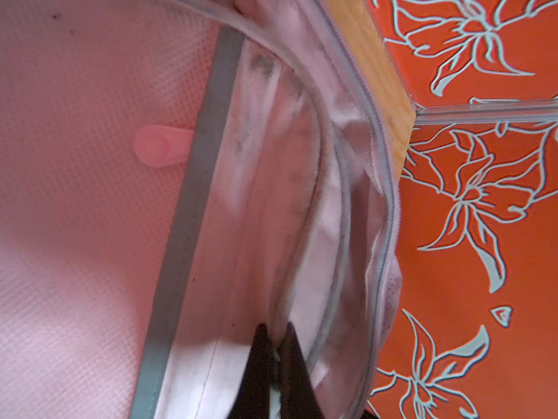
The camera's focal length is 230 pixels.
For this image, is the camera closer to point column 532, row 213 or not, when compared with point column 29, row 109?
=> No
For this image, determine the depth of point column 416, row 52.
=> Around 49.3 cm
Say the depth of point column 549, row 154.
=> Around 53.0 cm
